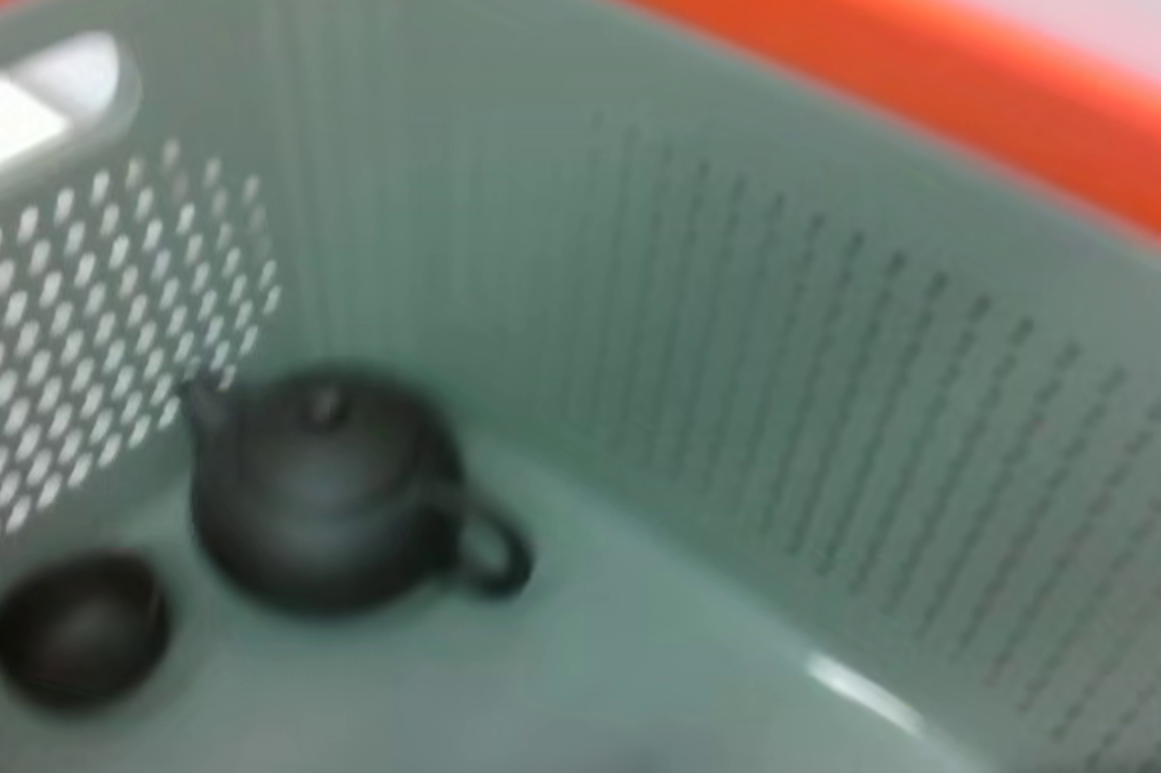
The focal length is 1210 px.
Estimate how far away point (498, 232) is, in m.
0.34
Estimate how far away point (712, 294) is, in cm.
31.0
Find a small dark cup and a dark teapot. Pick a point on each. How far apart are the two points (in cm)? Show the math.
Small dark cup: at (76, 628), depth ≈ 35.0 cm
Dark teapot: at (332, 488), depth ≈ 33.8 cm
Offset in the image plane ≈ 8.5 cm
Depth offset = 35.0 - 33.8 = 1.2 cm
Distance = sqrt(offset in the image plane^2 + depth offset^2) = sqrt(8.5^2 + 1.2^2) = 8.6 cm
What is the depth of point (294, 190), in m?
0.36
